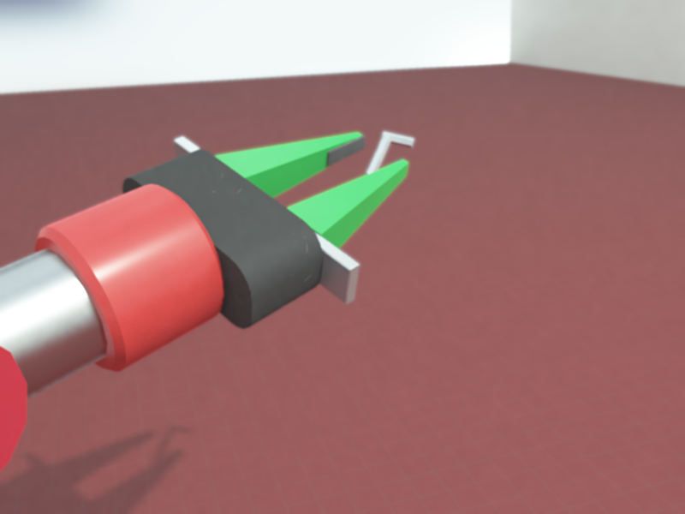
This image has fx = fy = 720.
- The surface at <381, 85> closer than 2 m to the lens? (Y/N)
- N.
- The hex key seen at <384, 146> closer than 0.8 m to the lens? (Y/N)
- Y.
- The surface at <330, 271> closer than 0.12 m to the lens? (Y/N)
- N.
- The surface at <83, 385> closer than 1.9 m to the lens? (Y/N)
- Y.
